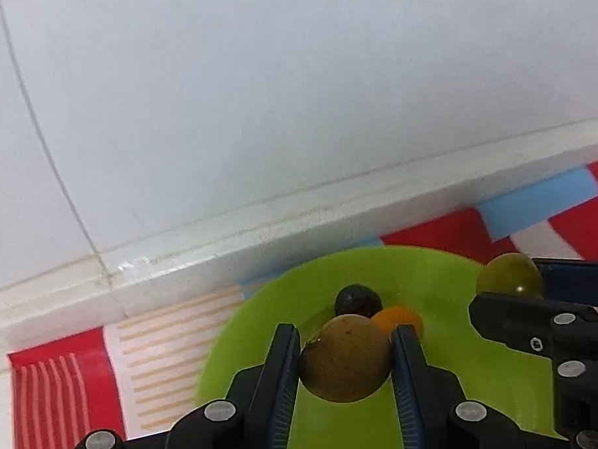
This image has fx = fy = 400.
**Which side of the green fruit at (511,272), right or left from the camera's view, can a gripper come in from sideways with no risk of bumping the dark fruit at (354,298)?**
right

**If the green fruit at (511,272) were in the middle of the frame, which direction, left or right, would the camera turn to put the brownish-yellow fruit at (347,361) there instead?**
left

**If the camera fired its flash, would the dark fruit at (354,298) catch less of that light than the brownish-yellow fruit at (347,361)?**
yes

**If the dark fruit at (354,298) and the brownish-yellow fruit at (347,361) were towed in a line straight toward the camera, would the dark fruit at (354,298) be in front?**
no

